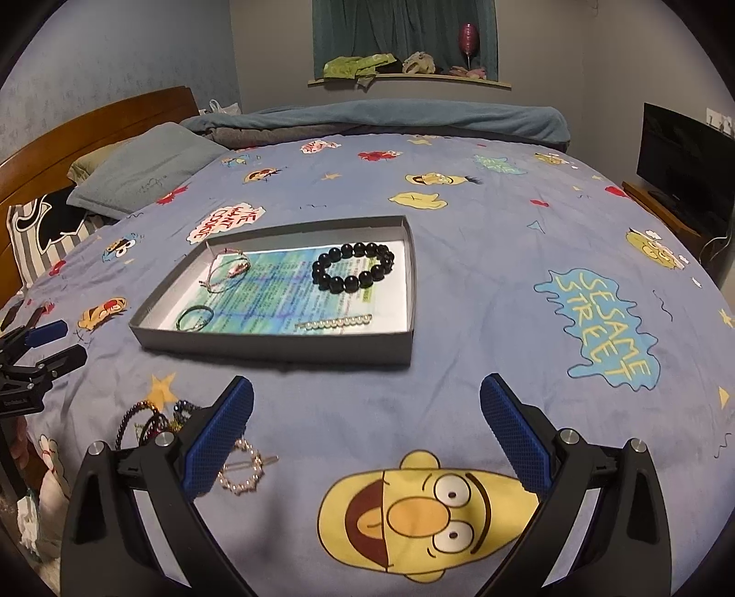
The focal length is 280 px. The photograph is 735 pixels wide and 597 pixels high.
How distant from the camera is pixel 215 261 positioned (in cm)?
37.3

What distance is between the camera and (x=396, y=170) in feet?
1.991

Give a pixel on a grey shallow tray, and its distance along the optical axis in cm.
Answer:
[276, 347], 20.5 cm

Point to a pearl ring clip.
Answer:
(244,471)

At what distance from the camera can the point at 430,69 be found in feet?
5.587

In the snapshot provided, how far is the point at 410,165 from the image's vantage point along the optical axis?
0.642 m

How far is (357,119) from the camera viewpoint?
101.3cm

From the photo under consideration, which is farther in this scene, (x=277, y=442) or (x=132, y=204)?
(x=132, y=204)

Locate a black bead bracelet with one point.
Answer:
[354, 269]

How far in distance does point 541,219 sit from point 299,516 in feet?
1.589

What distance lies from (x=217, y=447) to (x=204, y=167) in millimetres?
1173

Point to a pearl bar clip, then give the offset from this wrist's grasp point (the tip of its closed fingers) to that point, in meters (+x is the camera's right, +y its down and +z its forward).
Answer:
(336, 323), offset (-0.025, -0.017, 0.117)

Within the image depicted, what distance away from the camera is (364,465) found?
153 mm

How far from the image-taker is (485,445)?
14.8 cm

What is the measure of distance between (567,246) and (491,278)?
0.162 metres

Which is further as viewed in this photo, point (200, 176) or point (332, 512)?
point (200, 176)

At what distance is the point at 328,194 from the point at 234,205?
0.218 meters

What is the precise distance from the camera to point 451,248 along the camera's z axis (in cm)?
32.4

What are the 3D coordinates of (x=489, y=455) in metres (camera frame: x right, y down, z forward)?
(0.078, 0.096, 0.144)

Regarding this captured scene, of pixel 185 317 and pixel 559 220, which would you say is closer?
pixel 185 317

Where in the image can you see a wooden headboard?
(92, 124)

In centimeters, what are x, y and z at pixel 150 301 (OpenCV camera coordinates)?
(-25.5, 0.0, 26.8)
